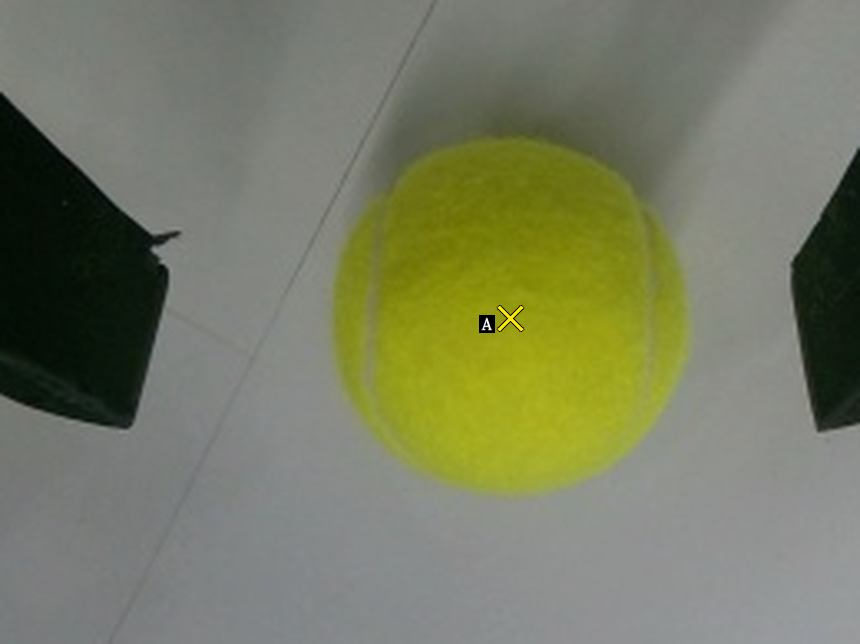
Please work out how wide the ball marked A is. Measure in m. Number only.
0.060

